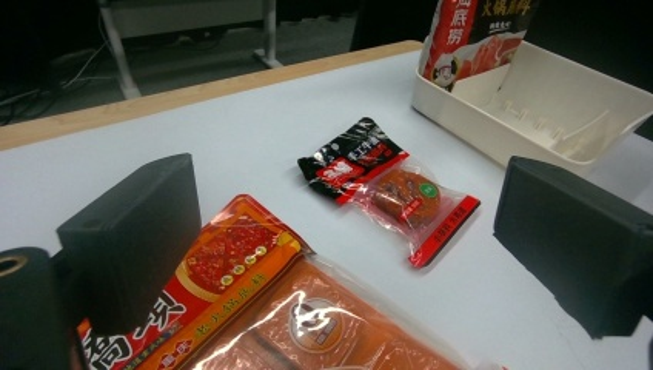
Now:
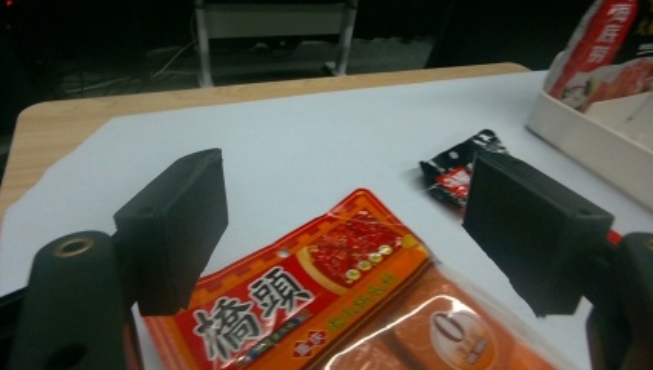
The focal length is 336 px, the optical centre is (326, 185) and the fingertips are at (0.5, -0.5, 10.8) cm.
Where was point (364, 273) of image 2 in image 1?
[237, 277]
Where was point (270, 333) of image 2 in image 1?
[139, 352]
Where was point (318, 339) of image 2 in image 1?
[183, 348]
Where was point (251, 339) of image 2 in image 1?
[120, 361]
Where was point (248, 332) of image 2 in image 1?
[118, 354]
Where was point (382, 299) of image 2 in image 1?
[249, 299]
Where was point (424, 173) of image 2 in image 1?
[302, 170]
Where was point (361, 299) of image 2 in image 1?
[230, 303]
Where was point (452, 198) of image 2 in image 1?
[330, 189]
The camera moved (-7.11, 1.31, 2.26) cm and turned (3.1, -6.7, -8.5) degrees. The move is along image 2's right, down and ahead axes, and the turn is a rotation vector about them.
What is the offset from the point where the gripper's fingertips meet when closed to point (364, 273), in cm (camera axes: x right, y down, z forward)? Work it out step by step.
Same point in image 1: (237, 277)
Lens distortion: small
Corrected for the turn = (237, 277) rotated by (-3.1, 6.7, 8.5) degrees = (263, 283)
Parallax in x = 263 - 364 = -101 px
Pixels from centre = 263 - 326 = -63 px
Depth = (focal length * move right - pixels from centre * move ahead) / parallax = (336 * (-7.11) - (-63) * 2.26) / (-101) = (-2388.96 - (-142.38)) / (-101) = -2246.58 / (-101) = 22.2 cm
Right of the camera = (x - centre x) * depth / focal length = (364 - 326) * 22.2 / 336 = 2.5 cm
Down from the camera = (y - centre y) * depth / focal length = (273 - 185) * 22.2 / 336 = 5.8 cm
From the fingertips = (right, down, depth) - fingertips = (2.5, 5.8, 22.2) - (0.5, -0.5, 10.8) = (2.0, 6.3, 11.4) cm
Is that point where the fingertips would close? no
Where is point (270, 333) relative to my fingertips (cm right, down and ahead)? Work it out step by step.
Same point in image 1: (139, 352)
Lens distortion: small
Corrected for the turn = (139, 352) rotated by (-3.1, 6.7, 8.5) degrees = (161, 338)
Parallax in x = 161 - 270 = -109 px
Pixels from centre = 161 - 326 = -165 px
Depth = (focal length * move right - pixels from centre * move ahead) / parallax = (336 * (-7.11) - (-165) * 2.26) / (-109) = (-2388.96 - (-372.9)) / (-109) = -2016.06 / (-109) = 18.5 cm
Right of the camera = (x - centre x) * depth / focal length = (270 - 326) * 18.5 / 336 = -3.1 cm
Down from the camera = (y - centre y) * depth / focal length = (333 - 185) * 18.5 / 336 = 8.1 cm
From the fingertips = (right, down, depth) - fingertips = (-3.1, 8.1, 18.5) - (0.5, -0.5, 10.8) = (-3.6, 8.6, 7.7) cm
Is that point where the fingertips would close? no
